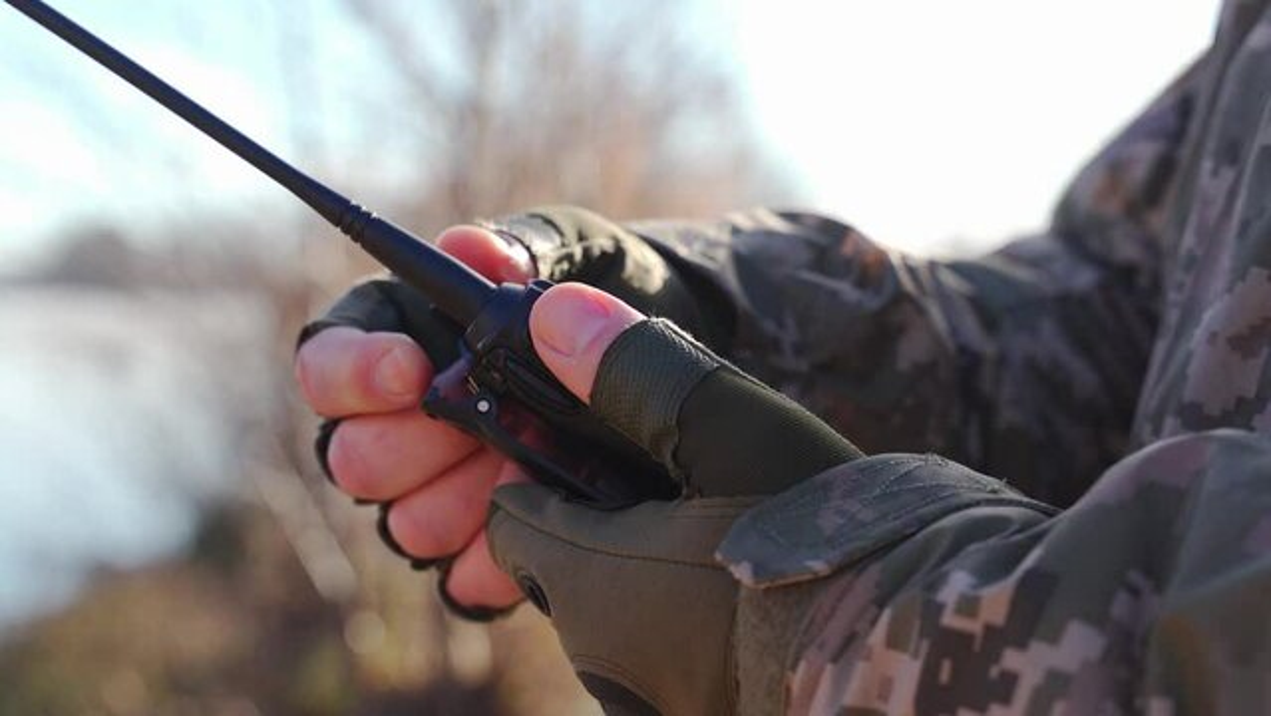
- camera-to-jacket cuff at column 852, row 518 distance: 0.513 metres.
- point column 884, row 438 depth value: 0.756 metres.
- measured depth of point column 711, row 565: 0.531 metres.
- point column 488, row 341 distance from viewpoint: 0.606 metres.
- camera depth of point column 703, row 321: 0.722 metres.
- straight-line distance the jacket cuff at column 852, row 518 to point column 488, row 341: 0.137 metres.
